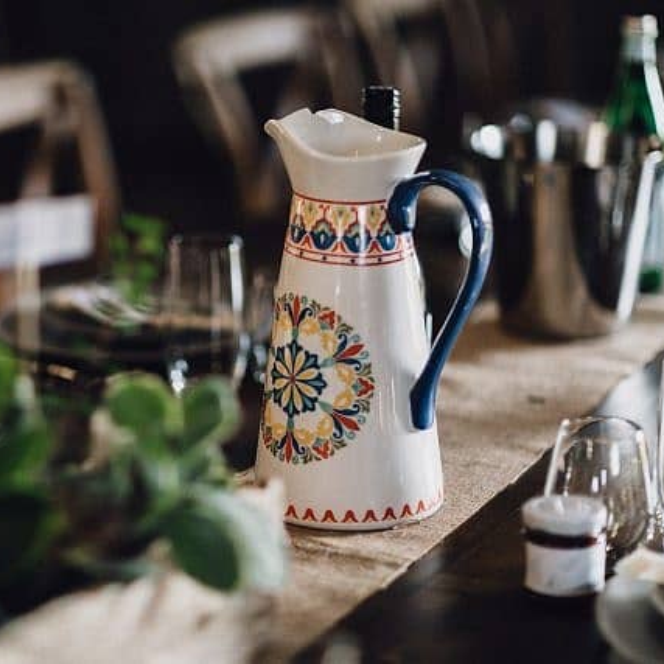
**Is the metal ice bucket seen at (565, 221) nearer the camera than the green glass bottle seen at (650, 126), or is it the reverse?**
The metal ice bucket.

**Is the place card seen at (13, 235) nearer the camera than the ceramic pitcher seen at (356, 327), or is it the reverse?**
The ceramic pitcher.

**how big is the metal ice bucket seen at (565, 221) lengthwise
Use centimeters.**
Around 20.1 cm.

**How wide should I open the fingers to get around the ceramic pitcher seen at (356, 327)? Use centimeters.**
Around 13.4 cm.

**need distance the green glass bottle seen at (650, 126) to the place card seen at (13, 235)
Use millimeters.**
Around 724 mm.

